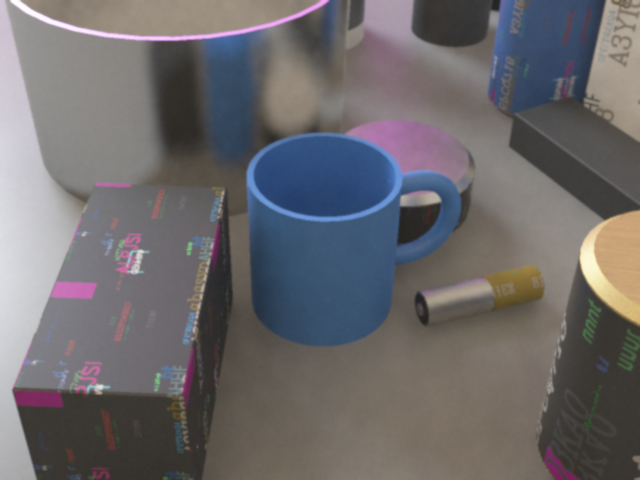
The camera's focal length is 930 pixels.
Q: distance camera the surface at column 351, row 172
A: About 475 millimeters
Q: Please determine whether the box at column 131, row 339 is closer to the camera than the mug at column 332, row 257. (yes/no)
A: Yes
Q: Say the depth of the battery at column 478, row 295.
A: About 466 millimeters
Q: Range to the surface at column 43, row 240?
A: About 520 millimeters
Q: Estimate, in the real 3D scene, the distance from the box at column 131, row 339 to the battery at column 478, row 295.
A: About 186 millimeters
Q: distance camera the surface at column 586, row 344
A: About 347 millimeters
